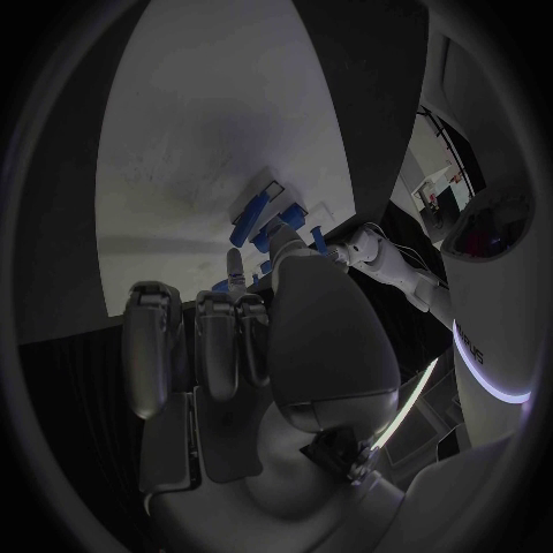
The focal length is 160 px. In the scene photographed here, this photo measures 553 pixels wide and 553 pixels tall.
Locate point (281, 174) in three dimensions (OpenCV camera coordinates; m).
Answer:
(0.008, -0.073, 0.127)

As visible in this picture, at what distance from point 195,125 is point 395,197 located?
155.9 centimetres

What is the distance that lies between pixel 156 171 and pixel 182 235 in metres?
0.068

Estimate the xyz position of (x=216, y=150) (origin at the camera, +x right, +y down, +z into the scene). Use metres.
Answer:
(-0.036, -0.065, 0.083)

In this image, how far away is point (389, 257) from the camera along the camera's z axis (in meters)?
0.402

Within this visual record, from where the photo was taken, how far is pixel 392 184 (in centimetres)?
24.3

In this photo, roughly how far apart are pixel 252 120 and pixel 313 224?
0.197 metres

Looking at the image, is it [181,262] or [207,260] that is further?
[207,260]

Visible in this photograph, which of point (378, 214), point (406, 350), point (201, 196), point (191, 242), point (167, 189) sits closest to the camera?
point (167, 189)

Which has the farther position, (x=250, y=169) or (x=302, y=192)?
(x=302, y=192)

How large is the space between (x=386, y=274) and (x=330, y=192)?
37.8 cm

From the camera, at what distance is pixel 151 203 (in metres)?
0.088

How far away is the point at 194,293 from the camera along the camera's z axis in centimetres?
31.2

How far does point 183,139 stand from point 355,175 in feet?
0.646

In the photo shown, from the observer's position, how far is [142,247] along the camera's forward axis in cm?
11.0

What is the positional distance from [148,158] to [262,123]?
71 millimetres

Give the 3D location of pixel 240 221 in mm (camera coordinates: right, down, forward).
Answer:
(-29, -39, 134)

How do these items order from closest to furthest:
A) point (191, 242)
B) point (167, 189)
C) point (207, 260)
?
point (167, 189) → point (191, 242) → point (207, 260)

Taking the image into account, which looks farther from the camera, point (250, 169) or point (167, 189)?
point (250, 169)

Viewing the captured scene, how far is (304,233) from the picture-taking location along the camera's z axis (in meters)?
0.271

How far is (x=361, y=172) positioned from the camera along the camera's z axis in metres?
0.170

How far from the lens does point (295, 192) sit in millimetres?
159

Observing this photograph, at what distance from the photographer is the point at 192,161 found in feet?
0.268
